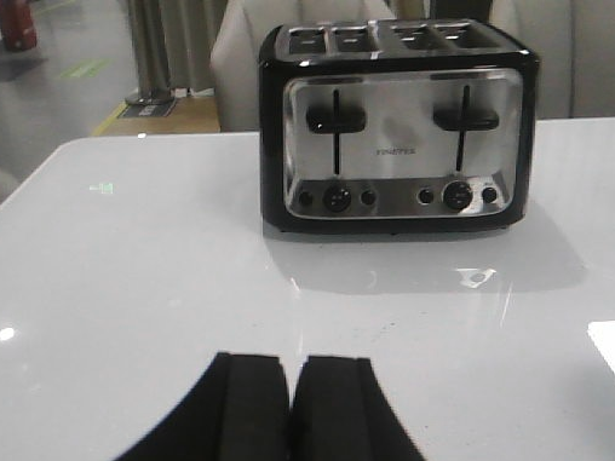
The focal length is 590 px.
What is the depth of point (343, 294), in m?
0.513
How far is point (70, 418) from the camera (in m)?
0.393
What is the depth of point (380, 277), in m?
0.535
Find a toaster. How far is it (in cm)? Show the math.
Position in the image: (398, 121)
Edges: (260, 126), (533, 126)
Size in pixels = 533 - 260 = 273 px
True size: about 24.8 cm
Depth = focal length * true size / size in pixels = 590 * 24.8 / 273 = 53.6 cm
